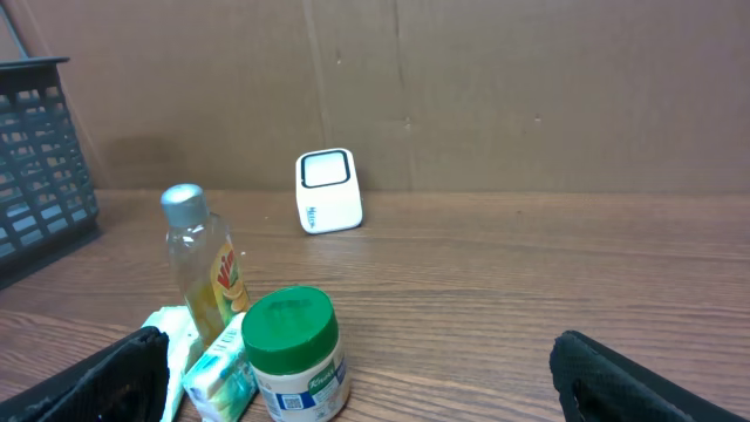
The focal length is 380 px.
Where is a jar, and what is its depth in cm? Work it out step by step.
Location: (290, 326)
Edges: (252, 367), (341, 346)
Apparent span = √((341 - 252)² + (367 - 346)²) = 91 px
True span ≈ 6.2 cm
Distance from the camera = focal length × true span / apparent span = 380 × 6.2 / 91 = 25.9 cm
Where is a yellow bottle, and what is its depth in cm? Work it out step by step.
Location: (204, 265)
Edges: (180, 184), (222, 329)
Apparent span = √((222 - 180)² + (329 - 184)²) = 151 px
True span ≈ 12.7 cm
Distance from the camera = focal length × true span / apparent span = 380 × 12.7 / 151 = 32.0 cm
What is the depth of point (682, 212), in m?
0.486
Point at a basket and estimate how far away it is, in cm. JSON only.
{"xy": [48, 203], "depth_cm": 55.3}
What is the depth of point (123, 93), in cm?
76.7
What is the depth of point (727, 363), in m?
0.285
